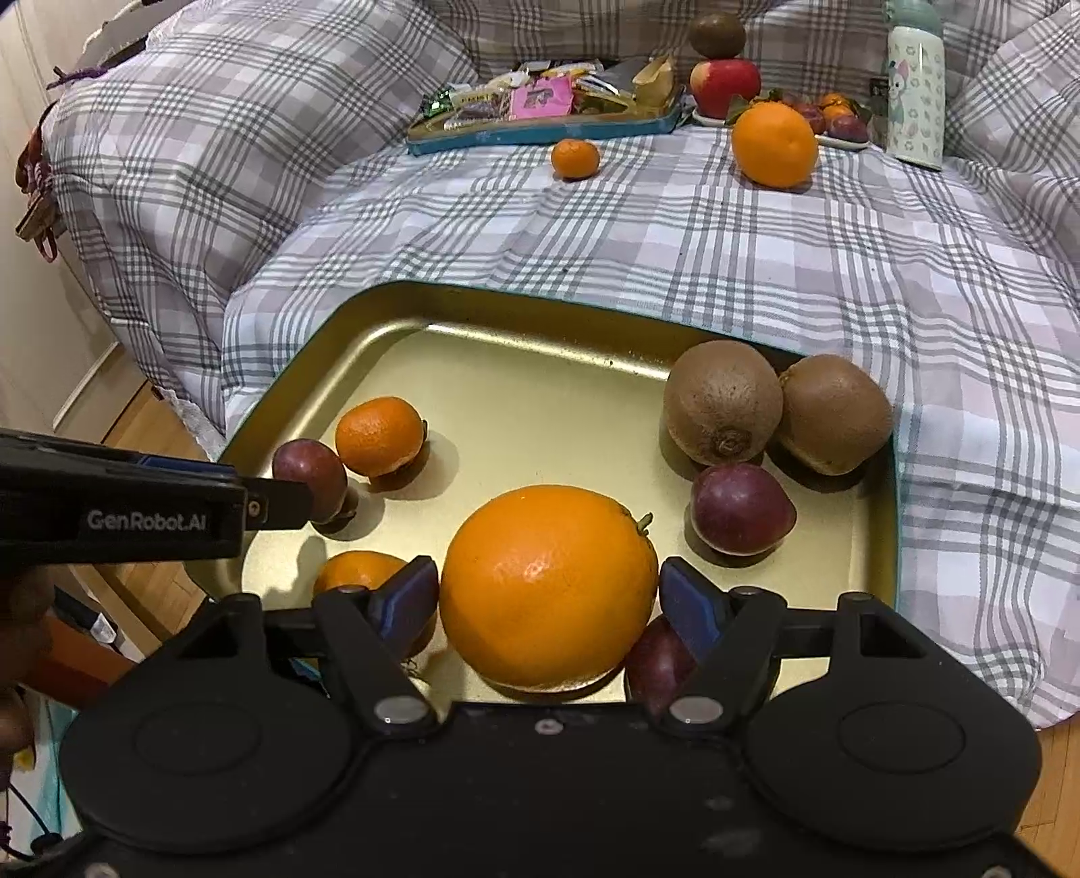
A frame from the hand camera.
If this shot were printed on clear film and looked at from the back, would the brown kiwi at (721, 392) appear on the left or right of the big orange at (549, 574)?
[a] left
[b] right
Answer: [a] left
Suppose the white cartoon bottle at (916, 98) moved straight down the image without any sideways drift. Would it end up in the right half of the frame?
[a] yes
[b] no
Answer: [a] yes
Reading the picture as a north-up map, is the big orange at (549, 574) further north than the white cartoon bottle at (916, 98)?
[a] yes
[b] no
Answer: [b] no
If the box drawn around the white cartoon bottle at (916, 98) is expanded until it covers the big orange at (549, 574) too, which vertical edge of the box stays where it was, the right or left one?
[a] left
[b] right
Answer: [b] right
